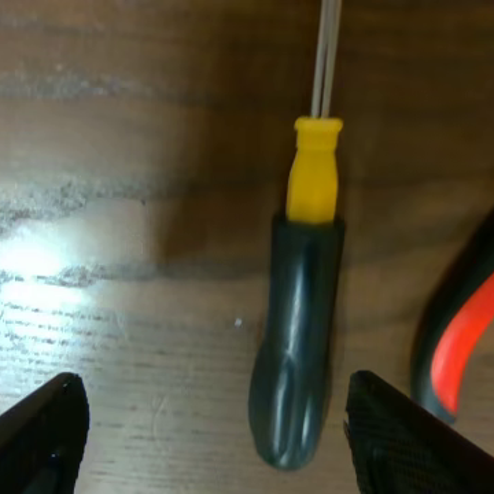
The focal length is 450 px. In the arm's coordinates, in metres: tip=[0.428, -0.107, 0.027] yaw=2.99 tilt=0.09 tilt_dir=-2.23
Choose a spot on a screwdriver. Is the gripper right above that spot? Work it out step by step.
Screwdriver: at (302, 330)
Going straight down, the gripper lands at: (203, 320)
Error right in the picture ≈ 0.025 m
Error up in the picture ≈ 0.006 m (measured in the arm's xy plane; from this camera angle, the point appears below the landing spot)
Picture right, in the arm's axes = (cos(yaw), sin(yaw)) = (cos(2.99), sin(2.99)) = (-0.989, 0.151)
Picture up, in the arm's axes = (-sin(yaw), cos(yaw)) = (-0.151, -0.989)
Move = error right · picture right + error up · picture up = 0.025 · (-0.989, 0.151) + 0.006 · (-0.151, -0.989) = (-0.026, -0.002) m
Goal = tip + move = (0.428, -0.107) + (-0.026, -0.002) = (0.402, -0.109) m
Length of the move = √((-0.026)² + (-0.002)²) = 0.026 m
Lined up (within 0.02 m)? 0.026 ≥ 0.02, so no
